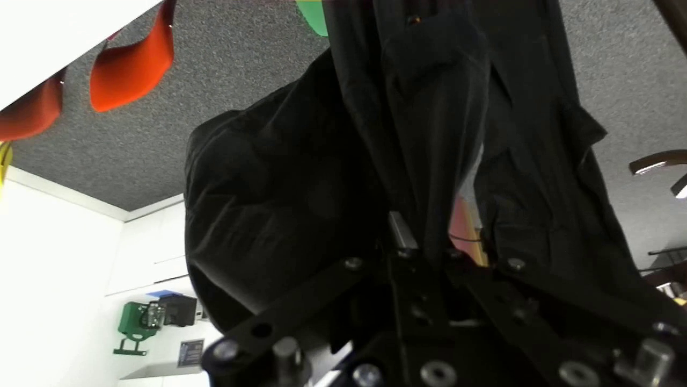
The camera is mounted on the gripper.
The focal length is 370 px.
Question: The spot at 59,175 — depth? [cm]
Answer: That's 309.6cm.

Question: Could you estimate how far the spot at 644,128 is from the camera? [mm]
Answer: It's about 2843mm away.

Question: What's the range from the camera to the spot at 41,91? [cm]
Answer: Looks like 139.4cm.

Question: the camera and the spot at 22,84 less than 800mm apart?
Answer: no

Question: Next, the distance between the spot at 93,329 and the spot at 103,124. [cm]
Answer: Best guess: 185.0cm.

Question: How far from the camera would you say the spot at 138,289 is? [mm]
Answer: The camera is 3143mm from the spot at 138,289.

